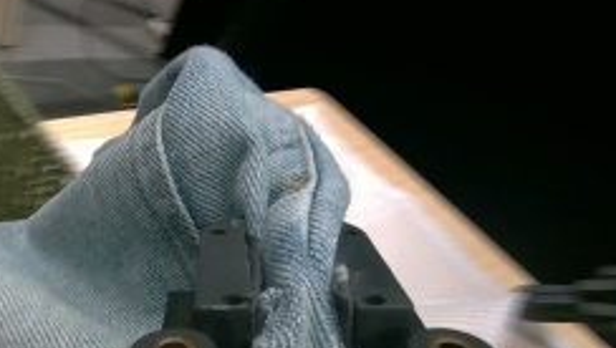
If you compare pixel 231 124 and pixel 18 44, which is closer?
pixel 231 124

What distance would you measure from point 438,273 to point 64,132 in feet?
1.354

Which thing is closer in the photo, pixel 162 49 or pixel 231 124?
pixel 231 124

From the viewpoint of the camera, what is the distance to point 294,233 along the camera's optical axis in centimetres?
9.5

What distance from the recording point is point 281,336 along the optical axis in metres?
0.079

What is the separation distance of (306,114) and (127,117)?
25.7cm

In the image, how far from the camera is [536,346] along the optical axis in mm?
584

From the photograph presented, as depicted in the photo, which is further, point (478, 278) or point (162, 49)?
point (162, 49)

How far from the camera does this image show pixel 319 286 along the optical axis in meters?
0.089

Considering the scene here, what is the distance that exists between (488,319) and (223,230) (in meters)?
0.541

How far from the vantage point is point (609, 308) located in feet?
1.391

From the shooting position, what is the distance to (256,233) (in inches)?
3.93

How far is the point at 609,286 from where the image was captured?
42.9 cm

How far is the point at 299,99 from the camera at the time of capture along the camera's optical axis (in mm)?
761

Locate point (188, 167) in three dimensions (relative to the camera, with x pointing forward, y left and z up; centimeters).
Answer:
(11.4, 2.5, 0.1)

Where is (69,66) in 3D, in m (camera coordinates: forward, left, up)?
(1.628, 0.729, 0.330)

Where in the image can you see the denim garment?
[13,339]

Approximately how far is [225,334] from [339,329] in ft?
0.060
